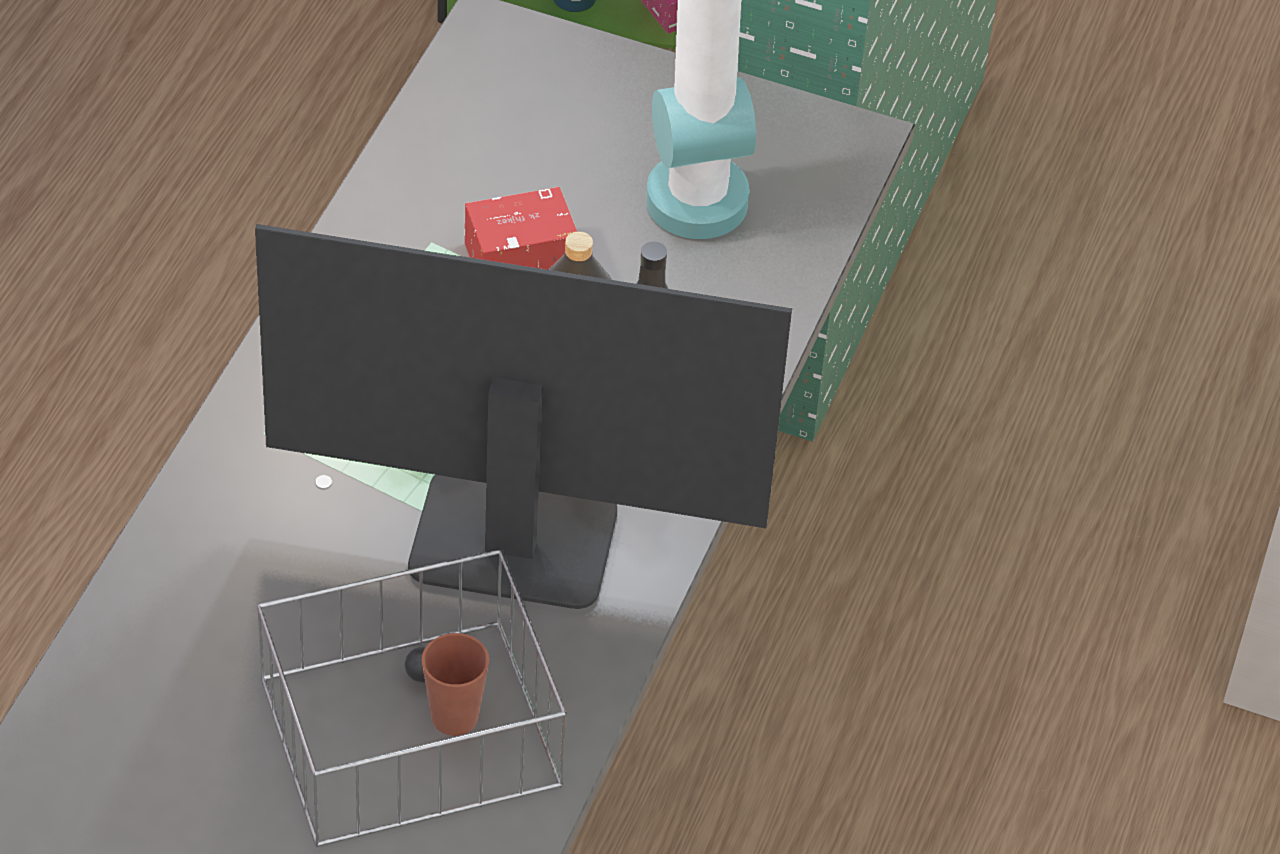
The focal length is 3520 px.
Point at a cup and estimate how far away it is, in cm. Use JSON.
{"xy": [455, 681], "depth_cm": 385.9}
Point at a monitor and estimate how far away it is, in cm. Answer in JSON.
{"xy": [519, 400], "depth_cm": 380.3}
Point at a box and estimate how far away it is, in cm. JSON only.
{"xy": [519, 228], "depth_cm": 425.9}
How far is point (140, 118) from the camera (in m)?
5.759
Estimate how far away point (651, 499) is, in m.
3.930
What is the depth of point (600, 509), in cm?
405.5
